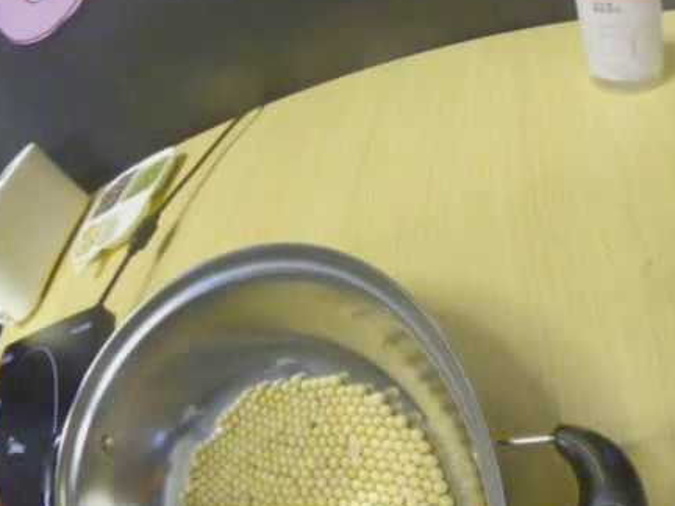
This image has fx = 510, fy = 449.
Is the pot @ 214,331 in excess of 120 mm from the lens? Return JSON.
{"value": true}

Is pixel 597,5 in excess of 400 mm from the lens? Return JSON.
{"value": false}

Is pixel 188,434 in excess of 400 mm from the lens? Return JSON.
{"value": false}

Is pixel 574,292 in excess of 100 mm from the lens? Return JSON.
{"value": true}

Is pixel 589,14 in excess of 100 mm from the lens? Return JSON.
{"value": true}

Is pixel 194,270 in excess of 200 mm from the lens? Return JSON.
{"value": true}

